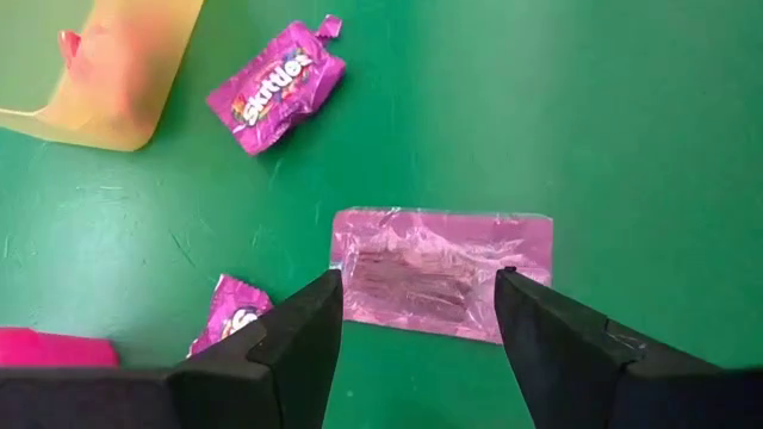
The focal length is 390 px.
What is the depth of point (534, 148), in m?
0.20
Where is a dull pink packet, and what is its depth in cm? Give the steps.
Pixel: (444, 273)
Endpoints: (438, 334), (444, 213)
Size in pixels = sqrt((444 - 438)^2 + (334 - 213)^2) = 121 px
Real size ≈ 6.1 cm
Distance from the camera = focal length * real size / size in pixels = 390 * 6.1 / 121 = 19.7 cm
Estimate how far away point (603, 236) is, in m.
0.18
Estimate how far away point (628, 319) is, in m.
0.17
